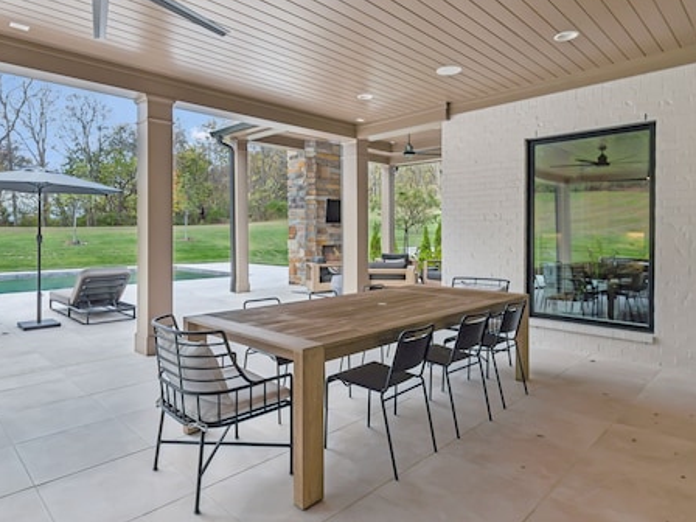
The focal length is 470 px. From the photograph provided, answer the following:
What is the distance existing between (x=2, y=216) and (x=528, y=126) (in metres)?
14.9

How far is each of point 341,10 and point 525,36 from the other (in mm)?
1530

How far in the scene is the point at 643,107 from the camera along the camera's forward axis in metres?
4.35

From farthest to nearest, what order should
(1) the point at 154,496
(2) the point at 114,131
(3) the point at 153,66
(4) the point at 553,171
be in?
1. (2) the point at 114,131
2. (4) the point at 553,171
3. (3) the point at 153,66
4. (1) the point at 154,496

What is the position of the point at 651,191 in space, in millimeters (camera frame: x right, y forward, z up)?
(2691, 4384, 620)

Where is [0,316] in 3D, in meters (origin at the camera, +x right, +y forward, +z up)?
(-5.06, 6.42, -0.80)

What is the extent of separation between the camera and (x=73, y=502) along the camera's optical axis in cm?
204

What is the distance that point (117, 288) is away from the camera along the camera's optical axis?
6.45 meters

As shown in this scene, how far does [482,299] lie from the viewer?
3698mm

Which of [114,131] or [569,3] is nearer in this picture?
[569,3]

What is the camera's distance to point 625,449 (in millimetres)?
2763

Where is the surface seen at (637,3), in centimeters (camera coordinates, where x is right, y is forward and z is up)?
(191, 325, 171)

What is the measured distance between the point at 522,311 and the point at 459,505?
1.97 metres

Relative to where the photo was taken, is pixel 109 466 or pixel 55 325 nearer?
pixel 109 466

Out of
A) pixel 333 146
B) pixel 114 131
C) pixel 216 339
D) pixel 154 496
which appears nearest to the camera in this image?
pixel 154 496

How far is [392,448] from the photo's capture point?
251 cm

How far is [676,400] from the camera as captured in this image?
3.57 metres

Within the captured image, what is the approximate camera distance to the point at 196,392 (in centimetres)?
207

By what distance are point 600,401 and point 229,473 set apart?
2679 mm

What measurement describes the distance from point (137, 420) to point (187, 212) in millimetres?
14315

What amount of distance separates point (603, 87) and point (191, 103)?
4008 mm

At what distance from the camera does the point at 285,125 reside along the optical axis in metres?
5.74

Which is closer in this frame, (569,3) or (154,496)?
(154,496)
